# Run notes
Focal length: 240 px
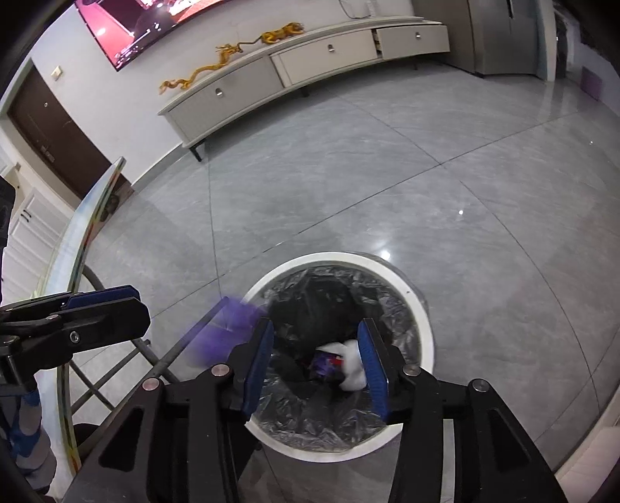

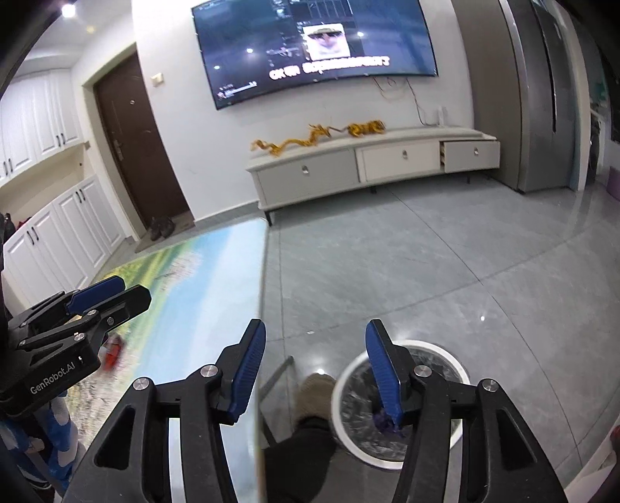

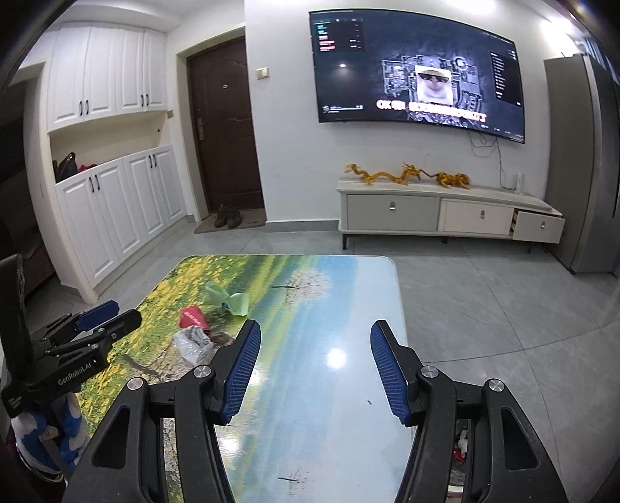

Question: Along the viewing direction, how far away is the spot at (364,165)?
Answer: 1.515 metres or so.

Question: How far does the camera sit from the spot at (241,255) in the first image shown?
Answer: The camera is 0.701 metres from the spot at (241,255) in the first image shown.

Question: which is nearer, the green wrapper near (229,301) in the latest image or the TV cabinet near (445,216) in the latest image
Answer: It looks like the green wrapper is nearer.

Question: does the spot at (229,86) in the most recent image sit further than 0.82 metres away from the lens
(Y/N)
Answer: Y

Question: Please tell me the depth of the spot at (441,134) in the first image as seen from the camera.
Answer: 0.714 metres from the camera.

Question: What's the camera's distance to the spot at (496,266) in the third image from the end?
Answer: That's 0.449 metres.

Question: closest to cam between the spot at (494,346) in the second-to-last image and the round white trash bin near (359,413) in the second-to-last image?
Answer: That's the round white trash bin near (359,413) in the second-to-last image.

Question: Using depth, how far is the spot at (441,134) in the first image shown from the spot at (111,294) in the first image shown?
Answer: Close to 0.996 metres.

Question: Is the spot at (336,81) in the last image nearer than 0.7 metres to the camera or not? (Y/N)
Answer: N

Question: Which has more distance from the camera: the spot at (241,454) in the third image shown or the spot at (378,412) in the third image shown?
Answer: The spot at (378,412) in the third image shown is the farther one.

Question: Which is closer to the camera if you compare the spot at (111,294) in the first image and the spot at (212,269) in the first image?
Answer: The spot at (111,294) in the first image is the nearer one.

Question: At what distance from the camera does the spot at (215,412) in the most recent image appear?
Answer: Close to 0.061 metres.

